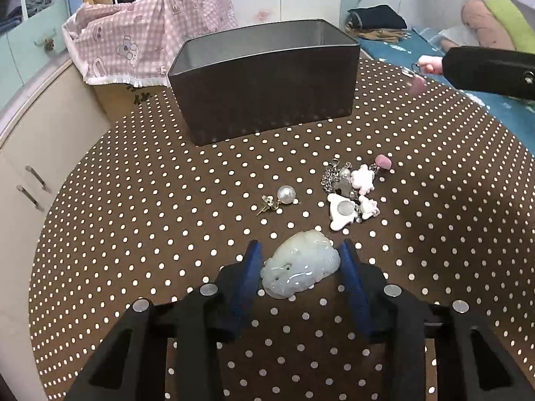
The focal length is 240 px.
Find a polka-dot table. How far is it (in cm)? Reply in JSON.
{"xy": [149, 236], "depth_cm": 13.4}
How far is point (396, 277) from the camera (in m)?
0.119
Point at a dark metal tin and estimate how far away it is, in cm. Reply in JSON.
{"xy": [263, 81], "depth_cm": 15.5}
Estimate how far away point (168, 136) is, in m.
0.196
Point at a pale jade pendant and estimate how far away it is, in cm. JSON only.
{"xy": [297, 268], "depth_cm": 11.5}
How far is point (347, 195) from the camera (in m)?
0.145
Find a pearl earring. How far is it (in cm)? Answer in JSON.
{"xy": [280, 196], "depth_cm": 14.4}
